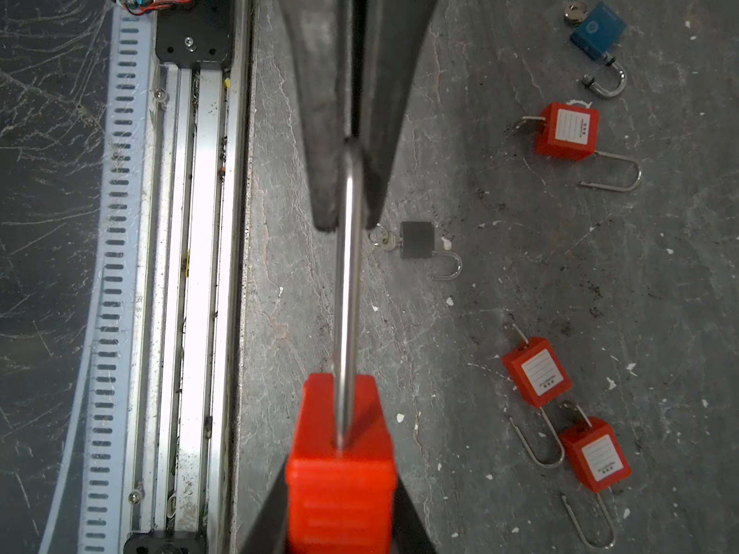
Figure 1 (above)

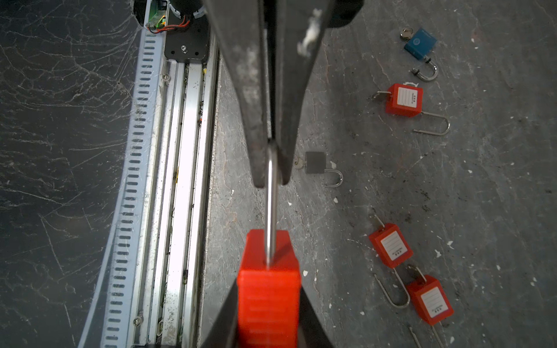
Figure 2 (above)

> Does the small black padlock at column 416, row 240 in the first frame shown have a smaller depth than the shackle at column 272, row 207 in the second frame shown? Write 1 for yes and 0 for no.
0
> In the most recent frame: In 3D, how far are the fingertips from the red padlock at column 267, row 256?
0.035 metres.
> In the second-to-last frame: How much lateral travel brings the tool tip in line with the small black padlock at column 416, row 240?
Right 0.078 metres.
